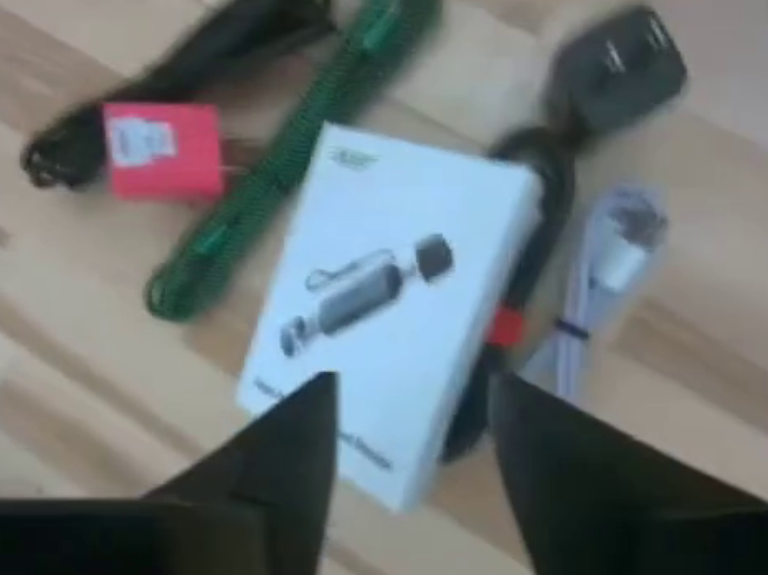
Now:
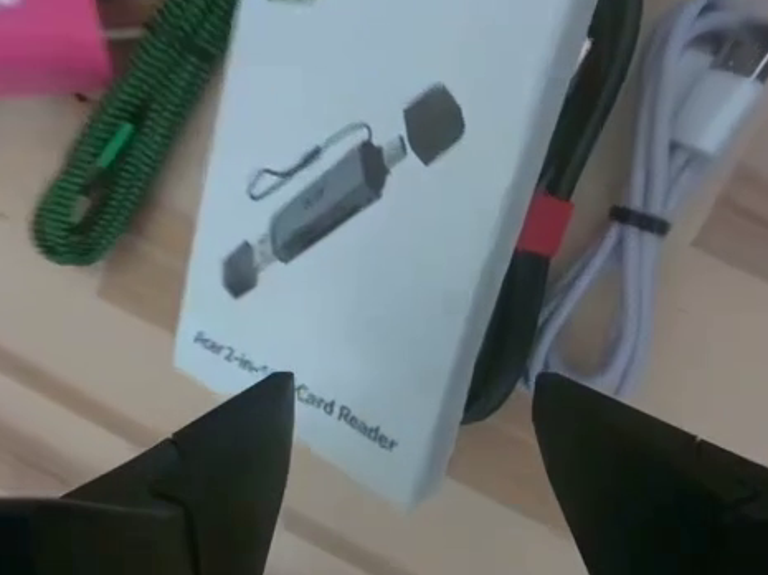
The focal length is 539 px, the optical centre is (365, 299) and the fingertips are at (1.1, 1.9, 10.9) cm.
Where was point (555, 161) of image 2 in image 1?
[511, 284]
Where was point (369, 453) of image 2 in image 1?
[373, 472]
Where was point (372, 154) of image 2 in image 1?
[392, 271]
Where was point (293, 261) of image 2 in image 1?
[333, 335]
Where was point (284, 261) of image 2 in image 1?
[327, 334]
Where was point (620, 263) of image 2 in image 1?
[555, 356]
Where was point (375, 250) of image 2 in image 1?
[390, 334]
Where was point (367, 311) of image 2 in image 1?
[381, 373]
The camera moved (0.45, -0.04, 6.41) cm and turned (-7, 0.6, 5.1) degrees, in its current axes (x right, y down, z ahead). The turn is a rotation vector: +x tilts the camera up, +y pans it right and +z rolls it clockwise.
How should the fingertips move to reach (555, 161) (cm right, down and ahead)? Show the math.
Match in image 1: (511, 284)
Lens distortion: small
Corrected for the turn = (511, 284) rotated by (7, -0.6, -5.1) degrees = (502, 205)
Parallax in x = 502 − 555 = -53 px
Pixels from centre = 502 − 365 = 137 px
Depth = (focal length × move right − pixels from centre × move ahead) / parallax = (539 × 0.45 − 137 × 6.41) / (-53) = (242.55 − 878.17) / (-53) = -635.62 / (-53) = 12.0 cm
Right of the camera = (x − centre x) × depth / focal length = (555 − 365) × 12.0 / 539 = 4.2 cm
Down from the camera = (y − centre y) × depth / focal length = (161 − 299) × 12.0 / 539 = -3.1 cm
Offset = (right, down, depth) − fingertips = (4.2, -3.1, 12.0) − (1.1, 1.9, 10.9) = (3.1, -5.0, 1.1) cm
Between the fingers? no
